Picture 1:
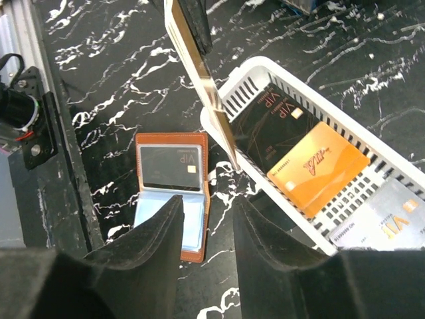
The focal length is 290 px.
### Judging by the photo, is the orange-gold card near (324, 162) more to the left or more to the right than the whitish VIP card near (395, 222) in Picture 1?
left

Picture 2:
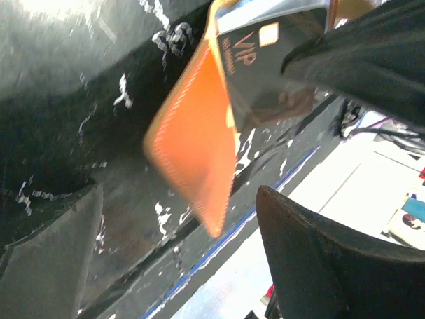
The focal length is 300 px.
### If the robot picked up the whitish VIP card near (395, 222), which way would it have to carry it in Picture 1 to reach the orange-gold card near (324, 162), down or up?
up

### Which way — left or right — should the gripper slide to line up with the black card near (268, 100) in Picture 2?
right

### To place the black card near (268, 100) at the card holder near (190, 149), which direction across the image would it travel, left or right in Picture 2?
left

